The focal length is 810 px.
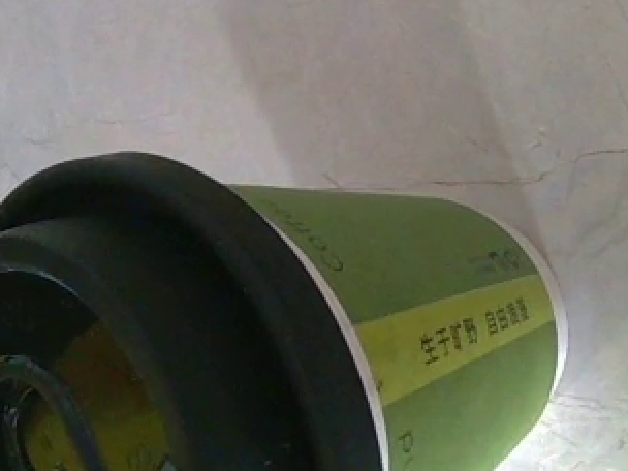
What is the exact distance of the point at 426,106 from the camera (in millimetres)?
208

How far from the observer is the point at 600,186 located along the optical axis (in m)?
0.18

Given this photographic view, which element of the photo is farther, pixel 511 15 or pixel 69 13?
pixel 69 13

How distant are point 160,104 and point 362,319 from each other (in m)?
0.18

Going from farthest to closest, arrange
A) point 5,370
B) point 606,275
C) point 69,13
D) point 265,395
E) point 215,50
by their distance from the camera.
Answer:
point 69,13 > point 215,50 > point 606,275 > point 5,370 > point 265,395

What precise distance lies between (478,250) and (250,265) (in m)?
0.07

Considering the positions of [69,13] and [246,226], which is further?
[69,13]

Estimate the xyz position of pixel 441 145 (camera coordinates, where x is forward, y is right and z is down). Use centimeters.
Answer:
(20.7, 3.3, -2.3)

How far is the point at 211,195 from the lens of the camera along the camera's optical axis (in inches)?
4.32

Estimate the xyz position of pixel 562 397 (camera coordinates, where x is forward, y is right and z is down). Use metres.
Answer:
(0.193, 0.060, 0.039)

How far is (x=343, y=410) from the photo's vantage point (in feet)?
0.32

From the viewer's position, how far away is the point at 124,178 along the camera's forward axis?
11.4 cm

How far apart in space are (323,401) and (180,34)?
0.19 m

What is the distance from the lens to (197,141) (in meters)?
0.26

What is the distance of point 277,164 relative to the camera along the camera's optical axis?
0.794ft

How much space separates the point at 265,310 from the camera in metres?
0.10

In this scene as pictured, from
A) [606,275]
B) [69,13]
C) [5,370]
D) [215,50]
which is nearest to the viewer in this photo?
[5,370]

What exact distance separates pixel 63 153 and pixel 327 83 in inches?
4.98

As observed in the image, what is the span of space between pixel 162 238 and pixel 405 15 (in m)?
0.12

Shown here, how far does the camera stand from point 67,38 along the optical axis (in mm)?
300

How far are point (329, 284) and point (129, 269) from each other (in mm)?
26

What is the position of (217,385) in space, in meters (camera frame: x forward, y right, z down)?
(0.095, -0.011, 0.017)

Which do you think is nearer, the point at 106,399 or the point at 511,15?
the point at 106,399
